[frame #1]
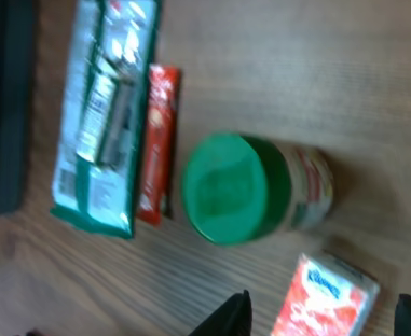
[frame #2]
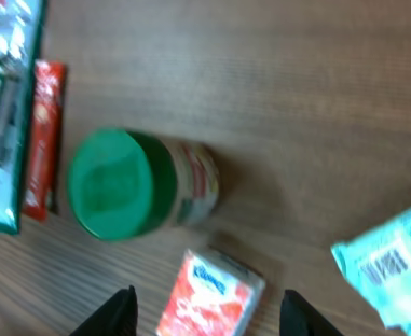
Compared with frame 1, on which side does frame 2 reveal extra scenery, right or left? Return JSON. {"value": "right"}
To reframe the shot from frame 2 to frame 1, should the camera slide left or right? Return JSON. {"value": "left"}
